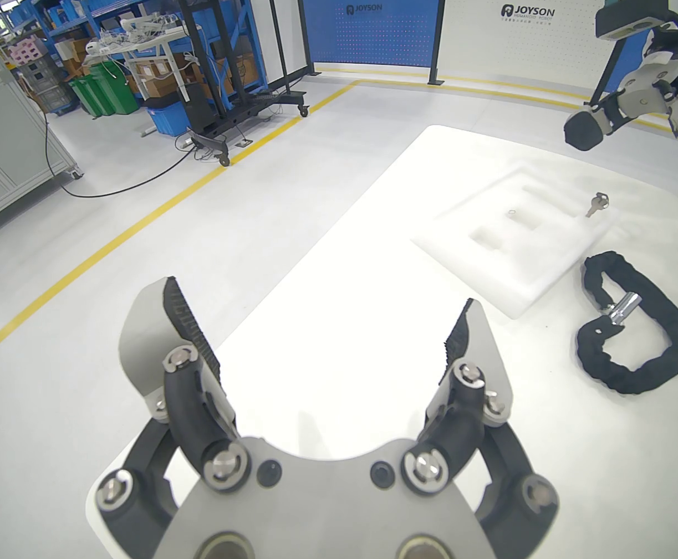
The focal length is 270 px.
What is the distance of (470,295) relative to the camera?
0.39m

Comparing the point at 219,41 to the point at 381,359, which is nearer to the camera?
the point at 381,359

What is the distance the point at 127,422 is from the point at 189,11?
2.35 meters

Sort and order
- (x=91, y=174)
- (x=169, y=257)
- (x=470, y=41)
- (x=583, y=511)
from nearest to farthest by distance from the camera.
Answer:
(x=583, y=511) < (x=169, y=257) < (x=91, y=174) < (x=470, y=41)

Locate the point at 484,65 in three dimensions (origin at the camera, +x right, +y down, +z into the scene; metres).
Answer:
(1.374, -2.019, 2.464)

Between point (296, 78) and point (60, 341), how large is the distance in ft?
11.38

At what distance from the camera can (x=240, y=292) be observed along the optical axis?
1168 mm

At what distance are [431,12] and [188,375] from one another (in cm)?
344.7

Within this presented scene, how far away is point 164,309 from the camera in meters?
0.09

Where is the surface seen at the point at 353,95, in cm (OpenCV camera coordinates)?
(14.8, -187.6, 269.2)

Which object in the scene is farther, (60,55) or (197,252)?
(60,55)

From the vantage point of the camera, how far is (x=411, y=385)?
1.014 ft

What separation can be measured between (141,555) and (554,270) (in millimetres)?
532

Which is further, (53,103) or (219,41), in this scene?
(53,103)

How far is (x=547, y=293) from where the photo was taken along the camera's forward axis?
1.268 feet

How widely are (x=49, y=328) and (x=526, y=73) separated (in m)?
3.90

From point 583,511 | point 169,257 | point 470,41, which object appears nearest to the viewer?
point 583,511

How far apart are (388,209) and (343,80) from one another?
3.31m

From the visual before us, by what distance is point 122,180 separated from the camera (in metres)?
1.92

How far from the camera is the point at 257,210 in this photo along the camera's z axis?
5.063 ft

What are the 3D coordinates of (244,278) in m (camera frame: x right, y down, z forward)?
(-0.437, -0.002, 1.213)

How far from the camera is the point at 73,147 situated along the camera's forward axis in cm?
257.5

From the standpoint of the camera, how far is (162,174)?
6.296 ft
